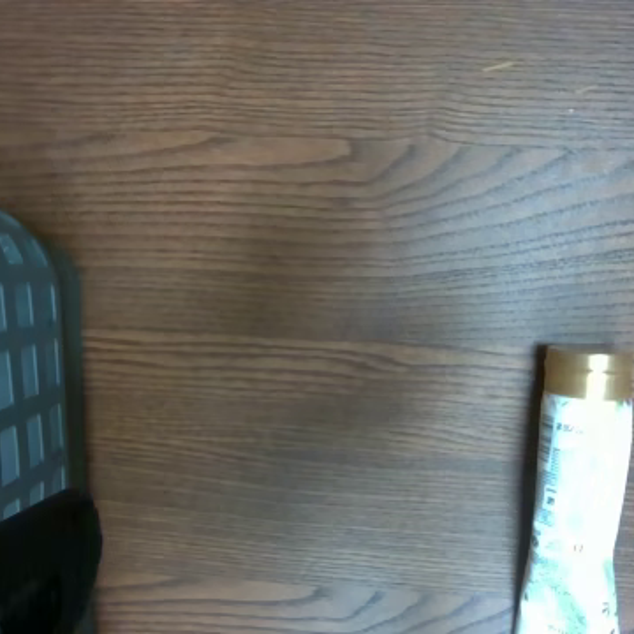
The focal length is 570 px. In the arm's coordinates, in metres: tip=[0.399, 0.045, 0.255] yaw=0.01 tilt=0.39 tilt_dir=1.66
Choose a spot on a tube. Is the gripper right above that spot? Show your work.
Tube: at (567, 604)
Spot straight below the gripper: (404, 345)
Gap right in the image ≈ 0.097 m
Gap up in the image ≈ -0.145 m
Image right, in the arm's axes = (cos(yaw), sin(yaw)) = (cos(0.01), sin(0.01)) = (1.000, 0.010)
Image up, in the arm's axes = (-sin(yaw), cos(yaw)) = (-0.010, 1.000)
Move = gap right · image right + gap up · image up = 0.097 · (1.000, 0.010) + (-0.145) · (-0.010, 1.000) = (0.098, -0.144) m
New position = tip + move = (0.399, 0.045) + (0.098, -0.144) = (0.497, -0.099) m
Distance to move = √(0.098² + (-0.144)²) = 0.174 m
Lined up (within 0.02 m)? 0.174 ≥ 0.02, so no
